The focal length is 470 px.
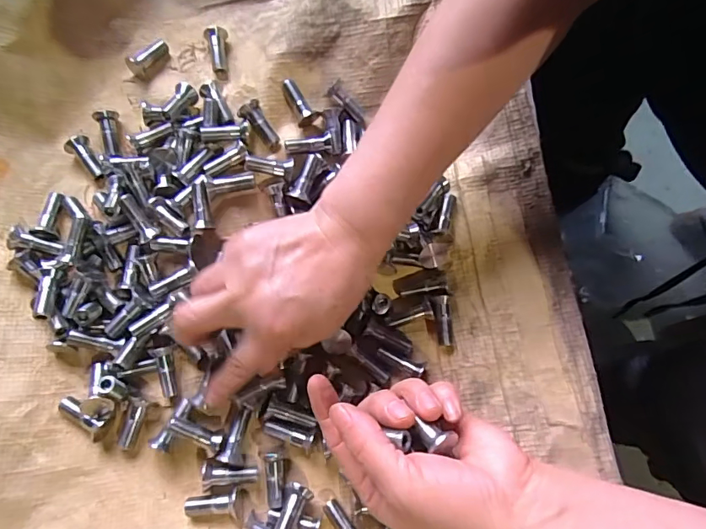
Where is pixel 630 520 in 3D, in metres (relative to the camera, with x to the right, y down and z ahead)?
(0.131, 0.121, 0.226)

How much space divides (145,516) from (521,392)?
0.838ft

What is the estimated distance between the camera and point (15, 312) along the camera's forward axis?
328 mm

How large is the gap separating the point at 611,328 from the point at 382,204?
1.621 ft

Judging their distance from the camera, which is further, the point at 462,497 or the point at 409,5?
the point at 409,5

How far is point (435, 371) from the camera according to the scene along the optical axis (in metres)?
0.331

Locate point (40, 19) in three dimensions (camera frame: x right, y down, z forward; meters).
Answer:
(-0.235, -0.185, 0.353)

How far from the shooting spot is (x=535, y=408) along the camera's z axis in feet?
1.014

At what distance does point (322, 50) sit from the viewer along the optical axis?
0.368m

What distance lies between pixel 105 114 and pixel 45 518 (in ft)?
0.934

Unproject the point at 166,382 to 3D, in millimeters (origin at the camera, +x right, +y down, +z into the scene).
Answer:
(-126, 80, 318)

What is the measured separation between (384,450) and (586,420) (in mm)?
153

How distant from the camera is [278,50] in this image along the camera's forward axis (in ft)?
1.190

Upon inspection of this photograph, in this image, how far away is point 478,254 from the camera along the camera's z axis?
1.128 feet

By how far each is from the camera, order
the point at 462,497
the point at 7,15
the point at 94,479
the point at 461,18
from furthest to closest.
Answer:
the point at 7,15, the point at 94,479, the point at 461,18, the point at 462,497

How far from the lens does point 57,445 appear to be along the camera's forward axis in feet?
0.999

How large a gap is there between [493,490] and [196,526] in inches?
7.57

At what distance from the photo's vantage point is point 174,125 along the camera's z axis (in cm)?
36.5

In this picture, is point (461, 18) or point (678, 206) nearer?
point (461, 18)

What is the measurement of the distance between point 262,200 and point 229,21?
174 mm

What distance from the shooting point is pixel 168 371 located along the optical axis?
1.041 feet

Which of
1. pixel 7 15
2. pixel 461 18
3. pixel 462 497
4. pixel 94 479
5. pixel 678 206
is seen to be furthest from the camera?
pixel 678 206

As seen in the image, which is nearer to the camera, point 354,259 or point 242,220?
point 354,259
